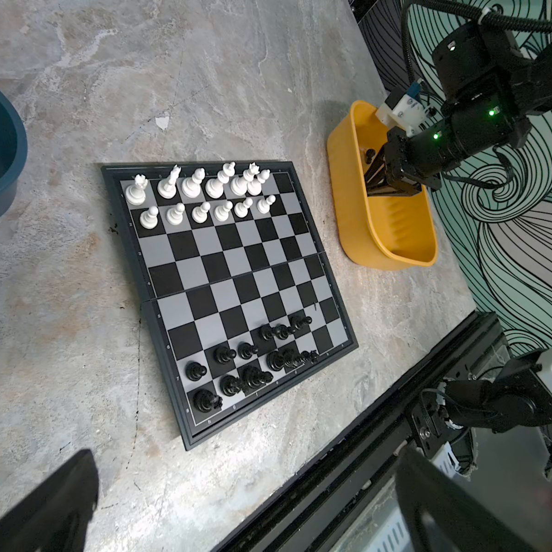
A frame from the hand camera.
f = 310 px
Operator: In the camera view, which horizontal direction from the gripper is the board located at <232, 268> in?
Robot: left
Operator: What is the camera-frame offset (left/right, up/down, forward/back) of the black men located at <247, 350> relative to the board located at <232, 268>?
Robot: right: 1.6 centimeters, down: 7.8 centimeters, back: 1.9 centimeters
